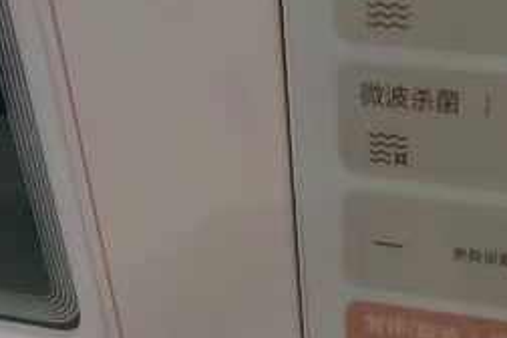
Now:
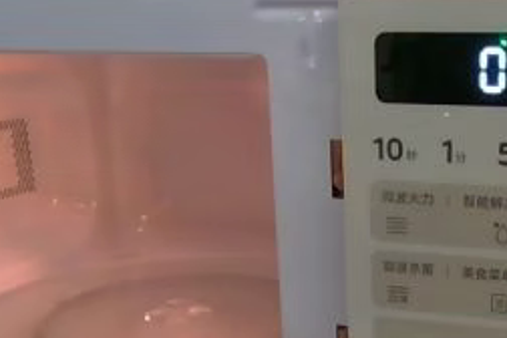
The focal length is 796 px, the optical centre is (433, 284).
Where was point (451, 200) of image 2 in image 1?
out of view
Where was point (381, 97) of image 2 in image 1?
out of view
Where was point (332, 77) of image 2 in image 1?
out of view
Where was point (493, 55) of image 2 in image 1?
out of view
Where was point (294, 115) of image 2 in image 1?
out of view
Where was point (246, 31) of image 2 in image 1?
out of view
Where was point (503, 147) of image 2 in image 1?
out of view
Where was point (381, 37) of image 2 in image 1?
out of view
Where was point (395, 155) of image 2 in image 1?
out of view
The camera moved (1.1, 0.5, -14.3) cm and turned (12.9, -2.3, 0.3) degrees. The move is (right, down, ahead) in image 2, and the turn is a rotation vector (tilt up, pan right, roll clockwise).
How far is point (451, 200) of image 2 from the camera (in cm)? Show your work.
Match in image 1: out of view, so can't triangulate
Depth by eye ≈ 28.7 cm
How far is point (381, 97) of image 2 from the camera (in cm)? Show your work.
Match in image 1: out of view, so can't triangulate
Depth by eye ≈ 28.2 cm
